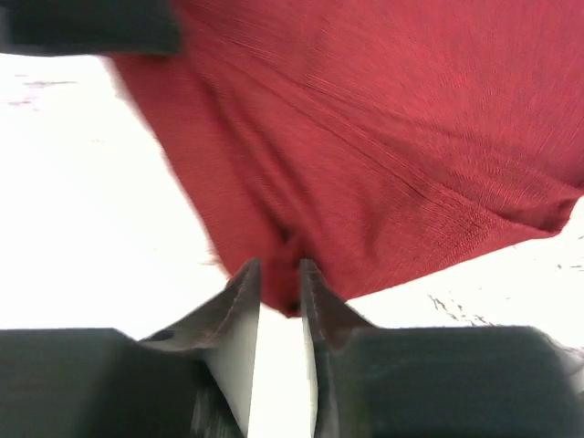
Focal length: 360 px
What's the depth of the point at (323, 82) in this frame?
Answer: 0.168 m
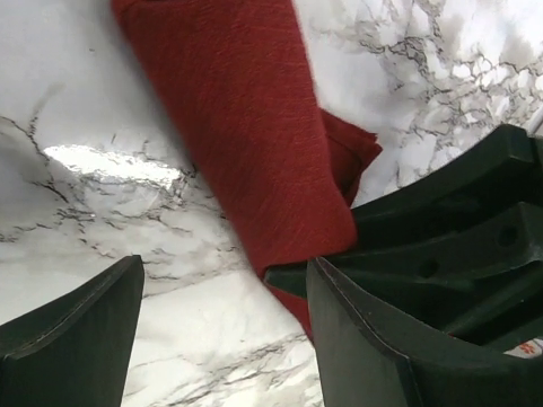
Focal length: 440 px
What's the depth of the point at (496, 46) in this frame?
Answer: 0.304 m
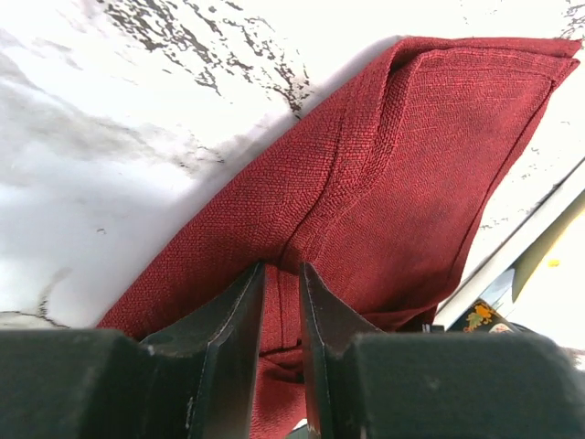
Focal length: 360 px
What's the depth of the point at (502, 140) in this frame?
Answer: 0.203 m
